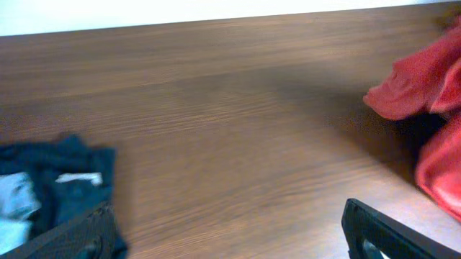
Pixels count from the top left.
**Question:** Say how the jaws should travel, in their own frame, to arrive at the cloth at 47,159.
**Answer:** 272 millimetres left; 118 millimetres down; 217 millimetres forward.

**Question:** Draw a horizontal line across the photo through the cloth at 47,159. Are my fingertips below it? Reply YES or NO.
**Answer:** YES.

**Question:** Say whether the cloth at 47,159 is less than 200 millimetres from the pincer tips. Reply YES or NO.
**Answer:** NO.

